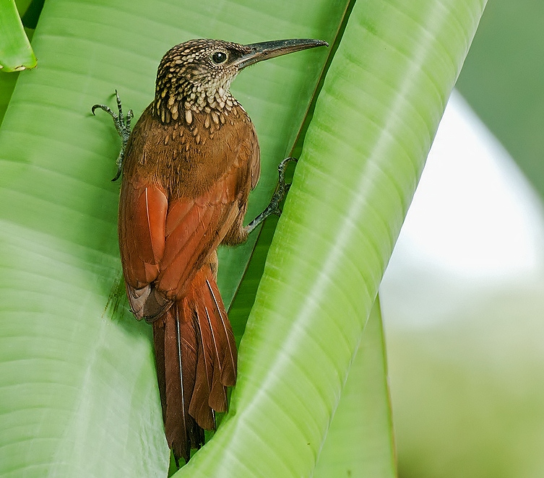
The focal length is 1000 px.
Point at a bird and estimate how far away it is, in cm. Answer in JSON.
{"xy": [190, 221], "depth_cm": 47.9}
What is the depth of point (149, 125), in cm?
49.8
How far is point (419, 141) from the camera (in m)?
0.46
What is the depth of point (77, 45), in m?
0.49
